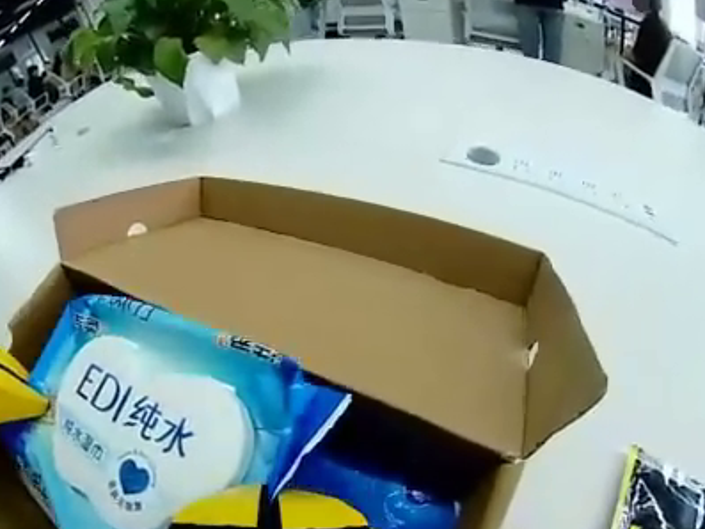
Operator: Which is at less depth: the box at pixel 409,515 or the spot at pixel 514,521?
Robot: box at pixel 409,515
Operator: Which is at less depth: the spot at pixel 68,84 or the spot at pixel 482,187?
Robot: spot at pixel 482,187
Operator: Which is at less depth: the spot at pixel 347,82 or the spot at pixel 540,148?
Robot: spot at pixel 540,148
Operator: Which is at less depth: the spot at pixel 366,130 or the spot at pixel 391,323?
Robot: spot at pixel 391,323
